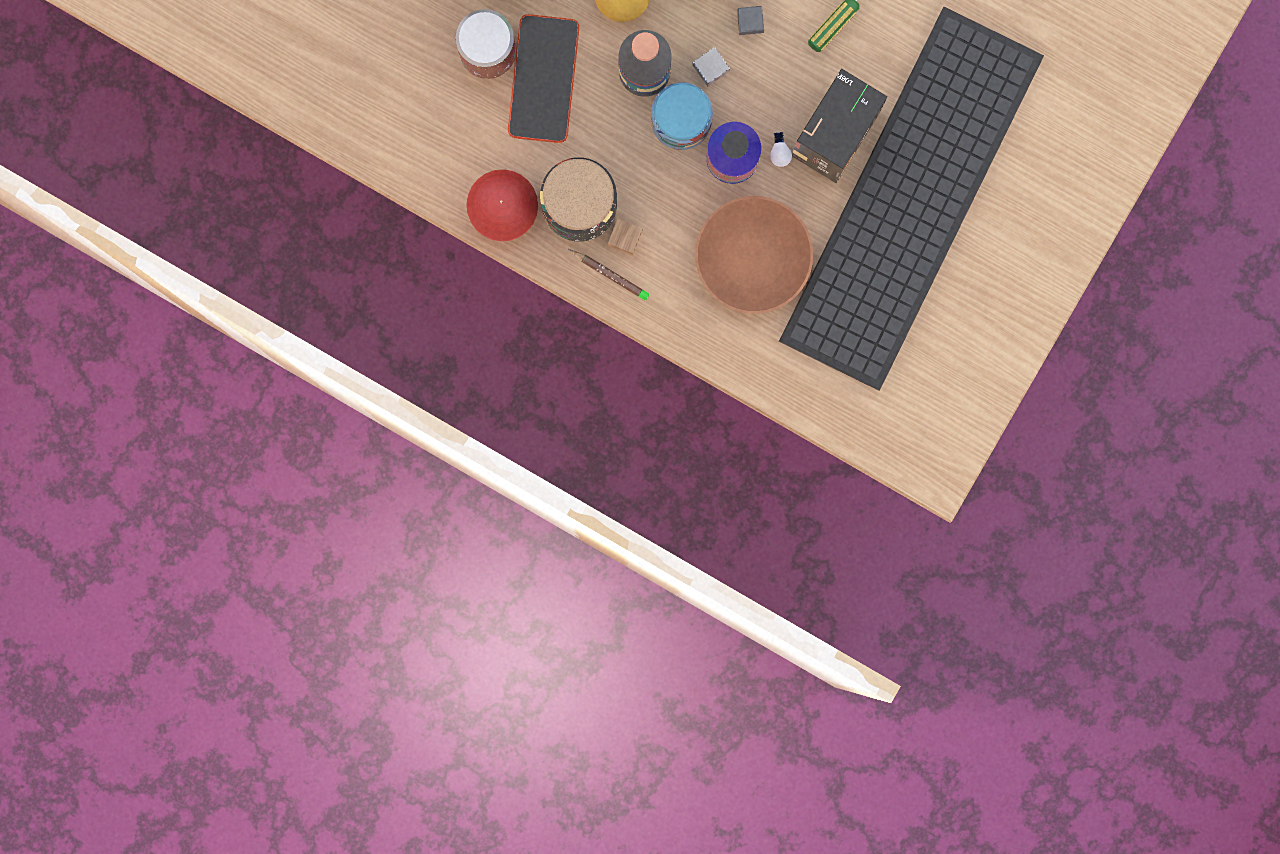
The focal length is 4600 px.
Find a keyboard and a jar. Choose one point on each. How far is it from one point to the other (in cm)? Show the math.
Keyboard: at (911, 198), depth ≈ 532.8 cm
Jar: at (578, 199), depth ≈ 521.0 cm
Difference in the image plane ≈ 38.4 cm
Depth difference = 532.8 − 521.0 = 11.8 cm
Straight-line distance = √(difference in the image plane² + depth difference²) = √(38.4² + 11.8²) = 40.2 cm
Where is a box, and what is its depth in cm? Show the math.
Pixel: (839, 125)
Edges: (815, 111), (862, 140)
Size in pixels = √((862 − 815)² + (140 − 111)²) = 55 px
Physical size ≈ 6.3 cm
Depth = focal length × physical size / size in pixels = 4600 × 6.3 / 55 = 526.9 cm
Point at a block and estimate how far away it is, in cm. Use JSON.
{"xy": [750, 20], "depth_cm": 532.2}
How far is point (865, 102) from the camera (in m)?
5.18
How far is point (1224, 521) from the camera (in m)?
6.04
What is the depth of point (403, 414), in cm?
474.1
